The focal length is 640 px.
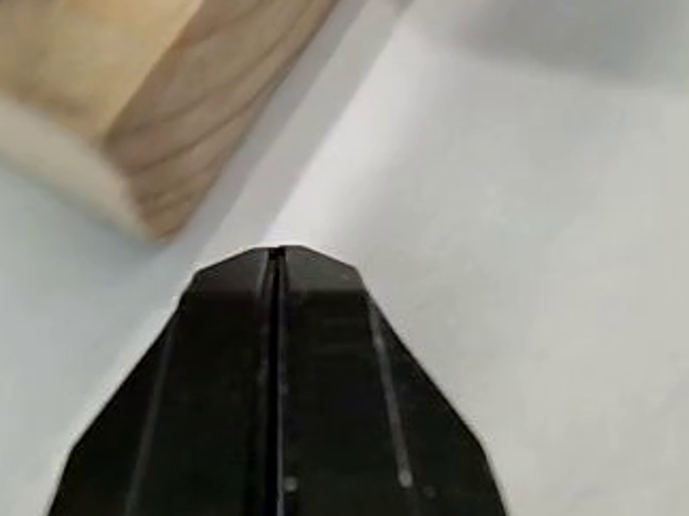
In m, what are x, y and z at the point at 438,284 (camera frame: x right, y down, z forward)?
(0.014, 0.004, 0.097)

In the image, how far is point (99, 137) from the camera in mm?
80

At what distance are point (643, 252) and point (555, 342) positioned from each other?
0.02m

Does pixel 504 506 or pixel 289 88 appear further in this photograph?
pixel 289 88

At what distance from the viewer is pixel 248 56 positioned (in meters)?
0.10

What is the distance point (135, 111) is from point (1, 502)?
6.3 cm

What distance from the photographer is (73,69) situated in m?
0.08

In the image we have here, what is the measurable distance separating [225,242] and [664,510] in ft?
0.23

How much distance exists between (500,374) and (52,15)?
0.266ft

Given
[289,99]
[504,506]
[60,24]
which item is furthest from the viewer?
[289,99]

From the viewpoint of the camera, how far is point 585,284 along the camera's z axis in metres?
0.10

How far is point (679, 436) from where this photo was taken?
3.45 inches

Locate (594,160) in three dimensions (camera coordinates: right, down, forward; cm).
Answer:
(3.7, -1.5, 10.1)

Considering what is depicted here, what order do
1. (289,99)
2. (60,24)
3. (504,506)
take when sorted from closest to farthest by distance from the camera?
(504,506), (60,24), (289,99)

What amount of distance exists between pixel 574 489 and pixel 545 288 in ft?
0.09

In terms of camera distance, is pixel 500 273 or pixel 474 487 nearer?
pixel 474 487

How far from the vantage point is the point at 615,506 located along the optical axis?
8.6 centimetres

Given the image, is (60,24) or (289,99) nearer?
(60,24)

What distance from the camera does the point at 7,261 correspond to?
0.11 m

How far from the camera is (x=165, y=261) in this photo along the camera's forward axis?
0.346 feet

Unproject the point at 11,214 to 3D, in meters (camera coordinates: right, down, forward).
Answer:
(-0.062, -0.008, 0.114)

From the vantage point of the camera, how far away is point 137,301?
0.10 metres
